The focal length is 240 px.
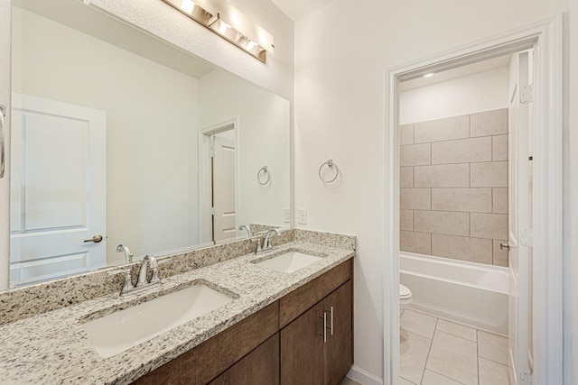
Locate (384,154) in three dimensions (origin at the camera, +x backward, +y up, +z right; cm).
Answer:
(-148, 24, 59)

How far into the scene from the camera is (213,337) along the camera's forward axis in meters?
0.74

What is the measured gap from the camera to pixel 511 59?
2053mm

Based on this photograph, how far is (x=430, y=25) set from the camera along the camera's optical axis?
4.44 feet

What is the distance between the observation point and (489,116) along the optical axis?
257 cm

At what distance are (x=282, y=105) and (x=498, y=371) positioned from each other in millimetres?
2452

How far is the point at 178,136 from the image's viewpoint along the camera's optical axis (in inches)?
49.7

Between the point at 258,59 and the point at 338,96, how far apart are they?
1.98 feet

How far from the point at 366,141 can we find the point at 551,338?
128 centimetres

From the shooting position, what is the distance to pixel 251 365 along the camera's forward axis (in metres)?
0.87

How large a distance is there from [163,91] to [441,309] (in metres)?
2.95

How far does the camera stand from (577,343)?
960 millimetres

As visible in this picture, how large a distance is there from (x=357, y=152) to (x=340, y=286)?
0.87 meters

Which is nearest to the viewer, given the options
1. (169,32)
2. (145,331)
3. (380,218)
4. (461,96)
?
(145,331)

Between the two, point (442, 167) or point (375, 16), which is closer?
point (375, 16)

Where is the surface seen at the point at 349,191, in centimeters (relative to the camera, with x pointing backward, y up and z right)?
(-164, 1, 42)

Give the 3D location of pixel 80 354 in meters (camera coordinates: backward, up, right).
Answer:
(-0.60, -0.41, -0.52)

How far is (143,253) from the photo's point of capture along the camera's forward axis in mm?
1110

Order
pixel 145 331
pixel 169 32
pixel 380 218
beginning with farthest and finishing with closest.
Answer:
pixel 380 218
pixel 169 32
pixel 145 331

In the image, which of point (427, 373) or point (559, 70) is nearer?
point (559, 70)

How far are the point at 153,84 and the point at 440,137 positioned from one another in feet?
9.87

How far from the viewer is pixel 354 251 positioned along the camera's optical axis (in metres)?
1.60

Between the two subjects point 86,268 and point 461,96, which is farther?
point 461,96
